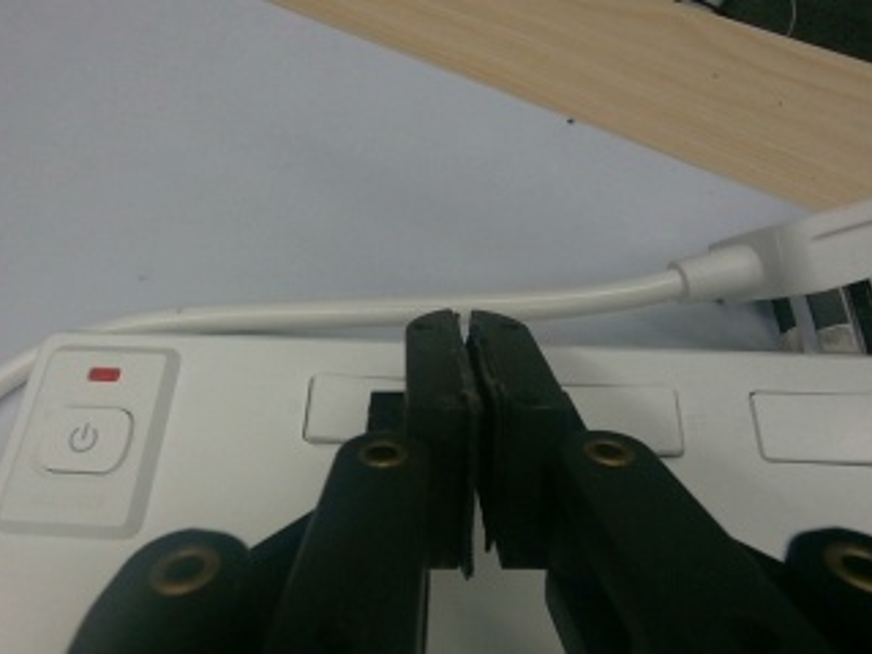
To centre the white power strip by trimming the frame, which side should I trim, left or right?
=> right
The red light should sit in the middle of the final image. Trimming is not allowed, only adding canvas: which side, right or left?
=> left
Would the white power strip appear on the right or left if this photo were shown mirrored?
=> right
